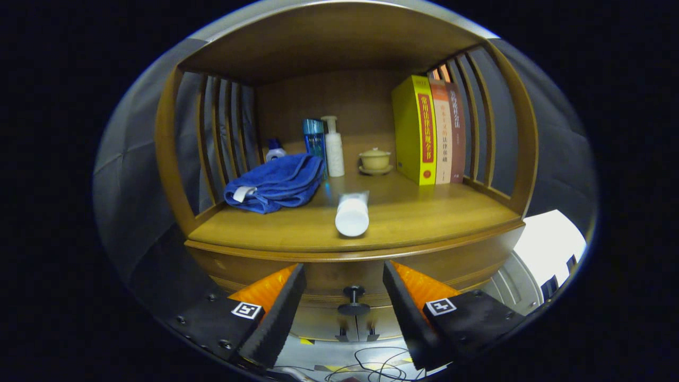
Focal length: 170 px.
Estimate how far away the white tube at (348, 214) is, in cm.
17.5
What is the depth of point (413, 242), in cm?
17.6
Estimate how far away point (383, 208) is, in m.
0.259
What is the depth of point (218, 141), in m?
0.286
